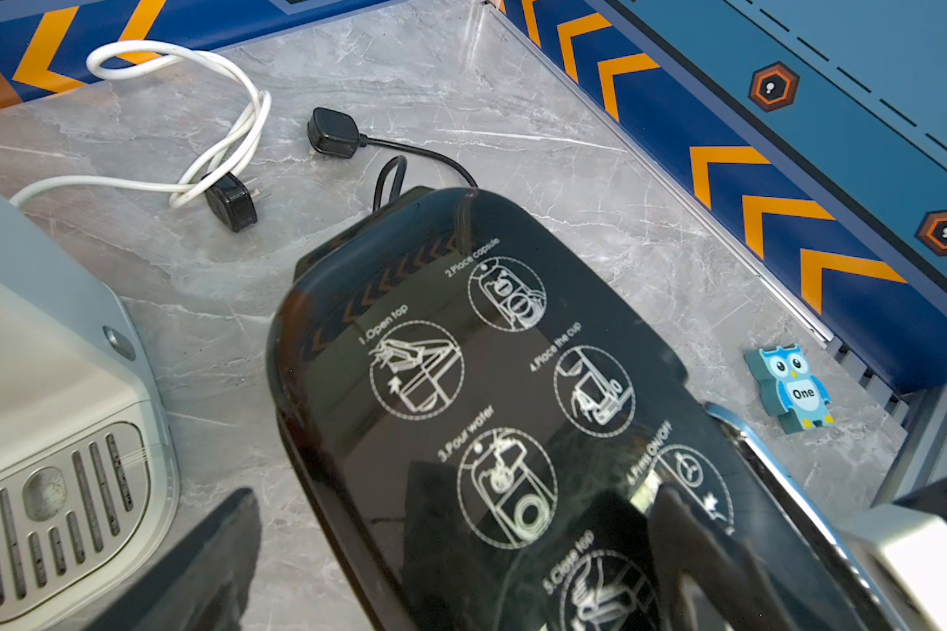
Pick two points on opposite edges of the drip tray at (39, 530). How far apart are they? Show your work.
Actual size ≈ 7.2 cm
Edge pixels: (17, 471), (74, 583)
Size in the image = √((74 - 17)² + (583 - 471)²) = 126 px
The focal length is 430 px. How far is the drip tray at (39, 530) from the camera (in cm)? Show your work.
Distance from the camera = focal length · actual size / size in the image = 430 · 7.2 / 126 = 24.6 cm
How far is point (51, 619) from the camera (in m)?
0.241
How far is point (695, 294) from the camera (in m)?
0.442
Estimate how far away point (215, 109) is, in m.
0.439
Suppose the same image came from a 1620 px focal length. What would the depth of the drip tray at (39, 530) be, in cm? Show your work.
Distance from the camera = focal length · actual size / size in the image = 1620 · 7.2 / 126 = 92.6 cm
